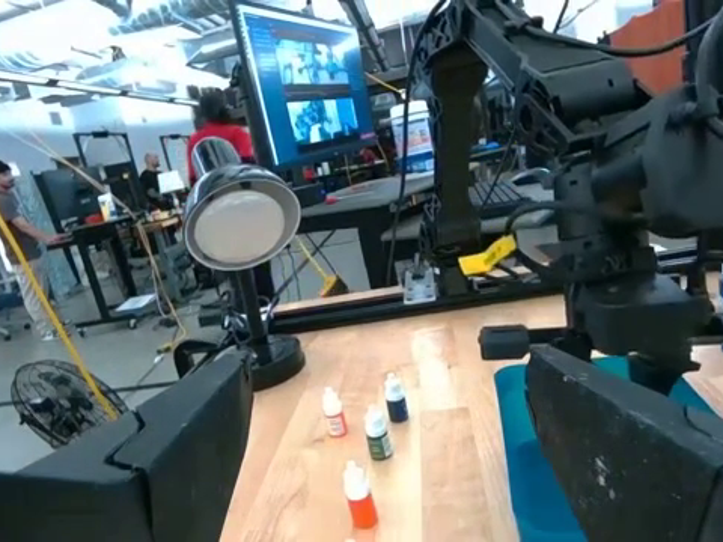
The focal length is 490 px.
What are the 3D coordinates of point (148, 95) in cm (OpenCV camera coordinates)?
(-214.1, -175.8, 478.8)

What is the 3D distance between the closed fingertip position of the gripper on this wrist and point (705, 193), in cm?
23.5

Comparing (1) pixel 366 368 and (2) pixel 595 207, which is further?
(1) pixel 366 368

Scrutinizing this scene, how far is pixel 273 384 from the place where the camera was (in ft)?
2.053

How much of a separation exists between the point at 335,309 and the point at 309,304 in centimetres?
7.6

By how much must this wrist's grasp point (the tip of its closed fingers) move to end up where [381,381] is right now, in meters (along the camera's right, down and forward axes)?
(0.018, 0.111, 0.468)

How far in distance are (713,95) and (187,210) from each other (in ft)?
1.379

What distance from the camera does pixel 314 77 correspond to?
54.60 inches

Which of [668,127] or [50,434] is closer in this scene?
[668,127]

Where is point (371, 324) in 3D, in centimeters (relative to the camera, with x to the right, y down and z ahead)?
(1.4, 8.5, 77.4)

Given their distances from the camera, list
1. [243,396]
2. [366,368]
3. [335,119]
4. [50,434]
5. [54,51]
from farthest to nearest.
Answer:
[54,51] > [50,434] > [335,119] > [366,368] > [243,396]

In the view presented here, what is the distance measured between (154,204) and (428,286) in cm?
354.1

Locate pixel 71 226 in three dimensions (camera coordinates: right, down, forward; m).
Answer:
(-2.200, -0.336, 3.581)

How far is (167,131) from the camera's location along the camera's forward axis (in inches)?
197.07

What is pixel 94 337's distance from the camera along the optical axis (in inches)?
145.95

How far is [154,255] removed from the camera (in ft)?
12.138

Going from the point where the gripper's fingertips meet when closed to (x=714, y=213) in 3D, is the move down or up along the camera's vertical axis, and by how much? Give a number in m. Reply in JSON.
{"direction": "up", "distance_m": 0.050}

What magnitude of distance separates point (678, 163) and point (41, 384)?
2.097 m

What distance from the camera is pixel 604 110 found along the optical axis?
13.20 inches

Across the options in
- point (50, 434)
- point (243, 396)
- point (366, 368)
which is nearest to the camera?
point (243, 396)

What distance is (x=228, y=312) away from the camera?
78.9 cm

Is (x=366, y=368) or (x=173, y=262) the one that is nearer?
(x=366, y=368)

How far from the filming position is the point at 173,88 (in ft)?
15.985

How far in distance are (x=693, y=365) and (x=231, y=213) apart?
0.404m

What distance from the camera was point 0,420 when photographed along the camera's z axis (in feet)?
8.277

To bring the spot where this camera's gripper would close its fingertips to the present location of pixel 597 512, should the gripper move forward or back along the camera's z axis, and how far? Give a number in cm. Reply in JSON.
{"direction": "back", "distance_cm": 2.8}

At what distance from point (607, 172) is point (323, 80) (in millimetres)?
1268
